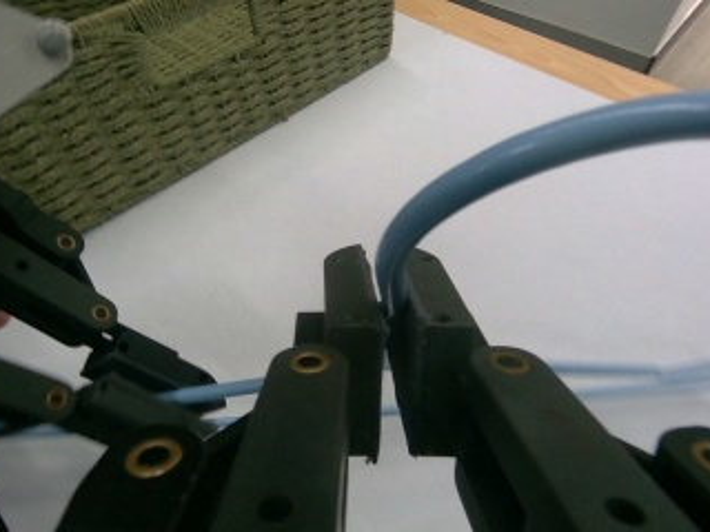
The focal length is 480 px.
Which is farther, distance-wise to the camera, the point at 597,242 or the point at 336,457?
the point at 597,242

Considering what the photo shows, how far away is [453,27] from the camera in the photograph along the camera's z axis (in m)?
0.51

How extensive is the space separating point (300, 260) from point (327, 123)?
14.1 centimetres

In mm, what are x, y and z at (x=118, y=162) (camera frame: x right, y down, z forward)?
(-152, -66, 301)

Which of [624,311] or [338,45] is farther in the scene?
[338,45]

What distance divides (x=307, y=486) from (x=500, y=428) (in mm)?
27

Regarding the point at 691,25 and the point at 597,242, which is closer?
the point at 597,242

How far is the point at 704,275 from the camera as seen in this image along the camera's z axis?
12.09 inches

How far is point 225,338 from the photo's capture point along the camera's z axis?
0.27 meters

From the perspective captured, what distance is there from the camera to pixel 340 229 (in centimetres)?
32.1

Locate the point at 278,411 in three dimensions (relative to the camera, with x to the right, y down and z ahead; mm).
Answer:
(-10, 19, 62)

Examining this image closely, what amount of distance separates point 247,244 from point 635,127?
269mm

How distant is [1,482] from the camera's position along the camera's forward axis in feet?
0.72

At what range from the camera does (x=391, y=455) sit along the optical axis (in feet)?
0.78

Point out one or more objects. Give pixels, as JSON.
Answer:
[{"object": "cable", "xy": [529, 138]}]

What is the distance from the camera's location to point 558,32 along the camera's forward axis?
1.58m

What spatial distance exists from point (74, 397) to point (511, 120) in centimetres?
37.5

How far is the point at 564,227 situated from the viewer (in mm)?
328
